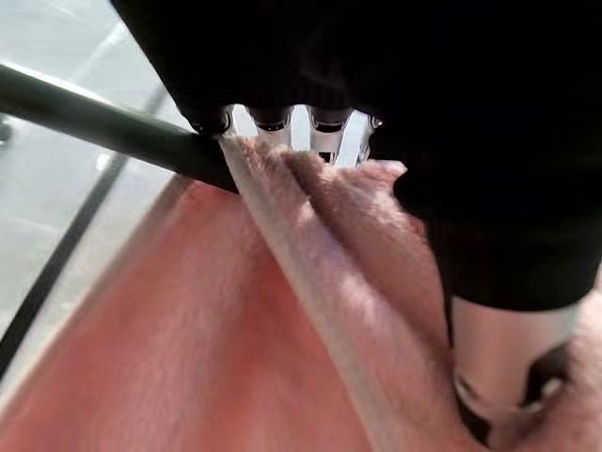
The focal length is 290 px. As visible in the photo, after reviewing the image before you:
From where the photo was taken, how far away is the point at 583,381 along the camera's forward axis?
0.270 ft

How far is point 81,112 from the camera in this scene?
103 millimetres

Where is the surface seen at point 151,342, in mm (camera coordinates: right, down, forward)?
(-66, 42, 126)

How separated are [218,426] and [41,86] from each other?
13.5 cm

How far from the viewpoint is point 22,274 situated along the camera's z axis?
13.4 cm

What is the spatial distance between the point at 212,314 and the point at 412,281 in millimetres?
86

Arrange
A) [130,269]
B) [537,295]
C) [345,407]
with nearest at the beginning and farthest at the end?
1. [537,295]
2. [345,407]
3. [130,269]

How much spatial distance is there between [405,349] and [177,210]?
0.118 meters

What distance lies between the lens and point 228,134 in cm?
12.2

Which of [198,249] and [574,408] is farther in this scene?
[198,249]

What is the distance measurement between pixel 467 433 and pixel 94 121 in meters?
0.165

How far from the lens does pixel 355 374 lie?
0.340ft

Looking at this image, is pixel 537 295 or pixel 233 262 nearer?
pixel 537 295

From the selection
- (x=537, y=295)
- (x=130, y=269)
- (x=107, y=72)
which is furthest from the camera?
(x=107, y=72)

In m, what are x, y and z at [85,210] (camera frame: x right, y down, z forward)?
(-0.117, -0.017, 0.156)

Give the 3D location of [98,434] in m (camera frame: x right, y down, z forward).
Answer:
(-0.080, 0.073, 0.113)

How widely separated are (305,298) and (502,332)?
2.53 inches

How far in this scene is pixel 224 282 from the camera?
13.5 centimetres

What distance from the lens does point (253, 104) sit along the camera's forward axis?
9.0 cm

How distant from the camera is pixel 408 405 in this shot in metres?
0.099

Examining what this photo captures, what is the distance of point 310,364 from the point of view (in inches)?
4.70

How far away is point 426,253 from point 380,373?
0.047 meters

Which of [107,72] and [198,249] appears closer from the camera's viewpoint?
[198,249]
